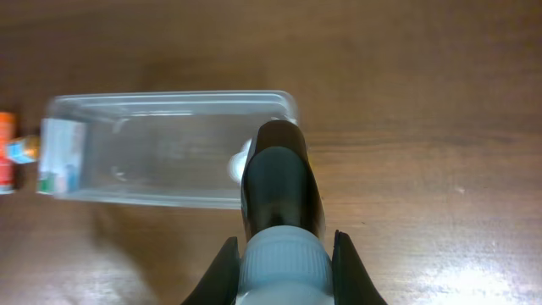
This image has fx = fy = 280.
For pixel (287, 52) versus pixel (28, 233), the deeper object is pixel (28, 233).
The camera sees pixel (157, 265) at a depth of 17.1 inches.
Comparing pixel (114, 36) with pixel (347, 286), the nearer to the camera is pixel (347, 286).
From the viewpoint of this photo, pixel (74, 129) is 17.6 inches away.
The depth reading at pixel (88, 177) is 18.1 inches.
